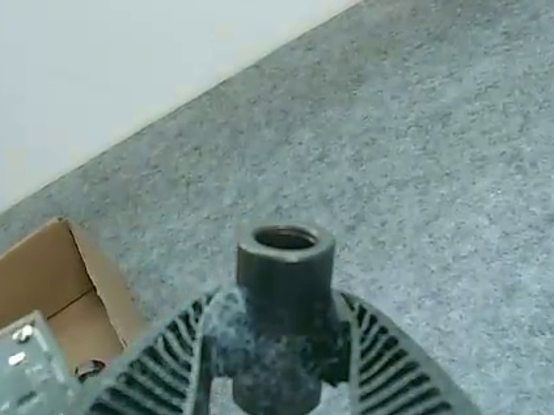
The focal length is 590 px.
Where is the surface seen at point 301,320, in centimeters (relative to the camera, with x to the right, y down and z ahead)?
(0.4, 2.0, 10.5)

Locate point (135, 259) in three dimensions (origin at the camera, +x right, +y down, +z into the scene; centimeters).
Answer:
(-8.5, 3.1, 36.3)

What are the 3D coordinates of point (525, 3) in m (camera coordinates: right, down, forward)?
(0.163, -0.134, 0.375)

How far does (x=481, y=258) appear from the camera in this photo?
26.4 centimetres

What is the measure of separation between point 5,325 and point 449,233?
0.245 metres

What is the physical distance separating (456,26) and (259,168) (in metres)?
0.164

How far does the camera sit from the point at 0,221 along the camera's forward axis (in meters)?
0.455

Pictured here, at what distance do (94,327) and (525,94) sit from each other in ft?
0.890

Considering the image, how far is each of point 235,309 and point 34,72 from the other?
365mm

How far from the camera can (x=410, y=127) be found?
341 mm

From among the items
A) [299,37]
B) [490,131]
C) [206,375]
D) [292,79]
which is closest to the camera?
[206,375]

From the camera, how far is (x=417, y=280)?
27.0 cm

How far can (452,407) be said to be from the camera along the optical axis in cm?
8.8

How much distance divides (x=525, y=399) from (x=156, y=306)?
19.3cm

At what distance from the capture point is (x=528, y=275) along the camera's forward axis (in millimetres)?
249

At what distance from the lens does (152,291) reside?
0.338 meters

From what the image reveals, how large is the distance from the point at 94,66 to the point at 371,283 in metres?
0.267

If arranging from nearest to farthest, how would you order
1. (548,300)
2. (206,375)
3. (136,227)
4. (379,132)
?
1. (206,375)
2. (548,300)
3. (379,132)
4. (136,227)

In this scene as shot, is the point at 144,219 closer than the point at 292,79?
Yes

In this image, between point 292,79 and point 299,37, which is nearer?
point 292,79

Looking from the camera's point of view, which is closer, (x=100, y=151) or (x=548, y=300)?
(x=548, y=300)

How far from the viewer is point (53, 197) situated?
1.474 feet

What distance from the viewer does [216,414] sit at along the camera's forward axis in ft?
0.877
